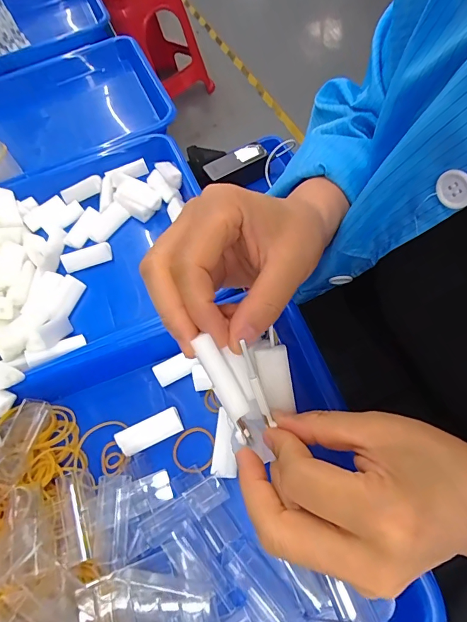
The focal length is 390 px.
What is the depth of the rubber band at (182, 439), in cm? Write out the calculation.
Endpoints: (193, 427), (193, 473)
True size ~ 3.4 cm
Apparent size = 473 - 427 = 46 px
Distance = focal length * true size / apparent size = 390 * 3.4 / 46 = 28.8 cm
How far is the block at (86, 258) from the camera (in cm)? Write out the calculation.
Endpoints: (62, 265), (111, 249)
True size ~ 5.0 cm
Apparent size = sqrt((111 - 62)**2 + (265 - 249)**2) = 52 px
Distance = focal length * true size / apparent size = 390 * 5.0 / 52 = 37.5 cm
